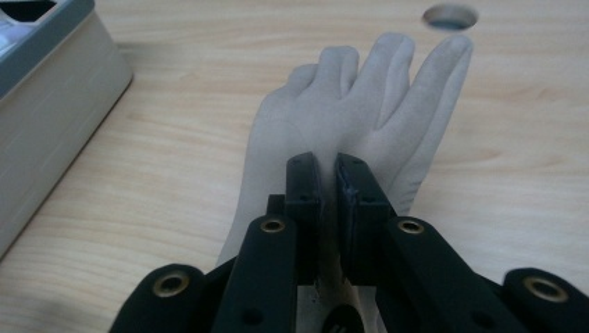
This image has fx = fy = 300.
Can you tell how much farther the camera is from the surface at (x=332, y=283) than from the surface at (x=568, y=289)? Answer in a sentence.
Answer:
The surface at (x=332, y=283) is 3.3 centimetres farther back.
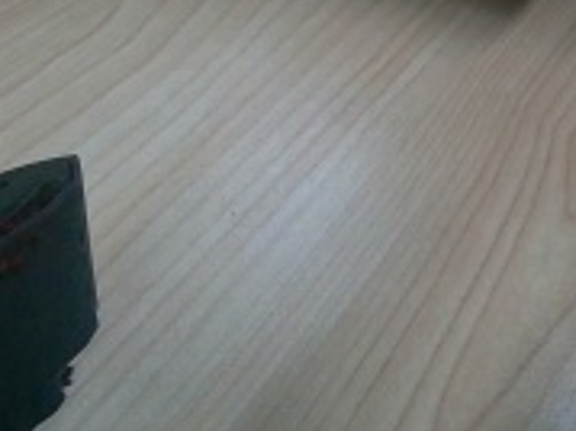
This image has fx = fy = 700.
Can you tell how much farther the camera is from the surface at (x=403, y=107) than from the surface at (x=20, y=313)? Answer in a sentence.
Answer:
The surface at (x=403, y=107) is 9.5 centimetres farther back.
